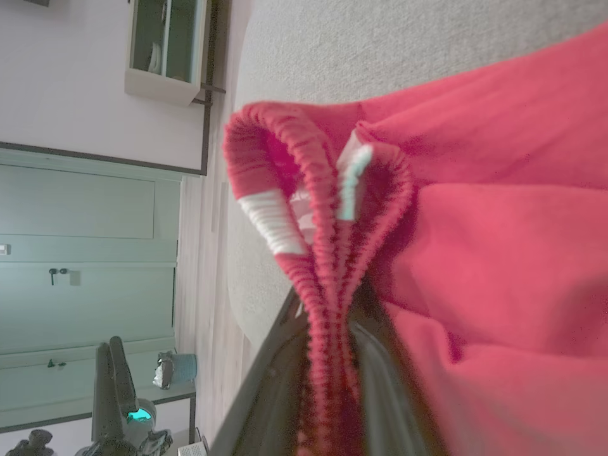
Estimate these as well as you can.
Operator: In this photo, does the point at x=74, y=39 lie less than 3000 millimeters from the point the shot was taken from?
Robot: Yes
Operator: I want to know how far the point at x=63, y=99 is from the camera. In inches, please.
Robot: Roughly 74.1 inches.
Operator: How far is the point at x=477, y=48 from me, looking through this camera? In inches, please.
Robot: Its depth is about 4.9 inches.
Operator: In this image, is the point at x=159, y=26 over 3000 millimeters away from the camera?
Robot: No
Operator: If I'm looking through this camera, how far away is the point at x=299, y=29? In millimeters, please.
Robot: The point at x=299, y=29 sits about 296 millimeters away.
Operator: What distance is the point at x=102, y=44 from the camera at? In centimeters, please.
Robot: It's about 192.5 centimeters away.
